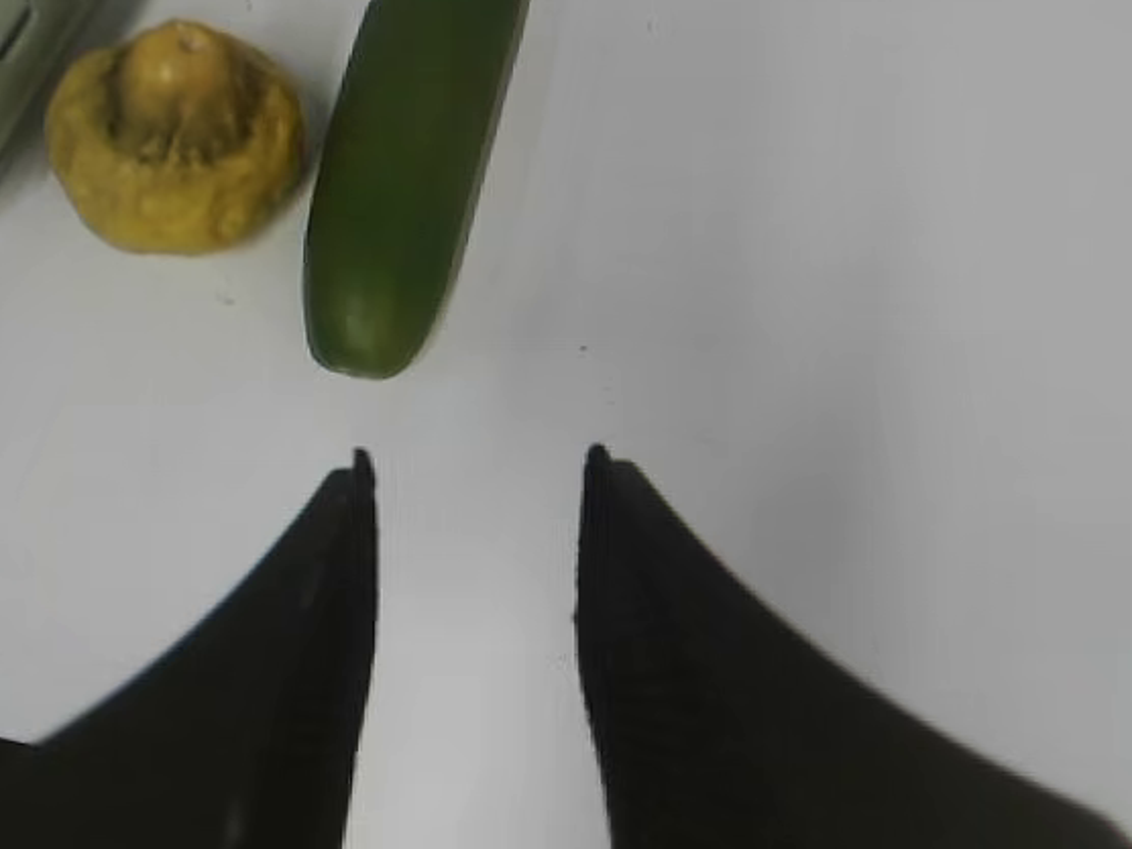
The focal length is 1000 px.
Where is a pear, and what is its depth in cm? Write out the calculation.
Location: (178, 139)
Opposite edges: (63, 190), (298, 93)
Size in the image = √((298 - 63)² + (190 - 93)²) = 254 px
True size ≈ 7.3 cm
Distance from the camera = focal length × true size / size in the image = 1000 × 7.3 / 254 = 28.7 cm
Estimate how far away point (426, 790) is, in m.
0.292
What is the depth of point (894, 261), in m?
0.326
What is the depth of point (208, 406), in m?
0.319
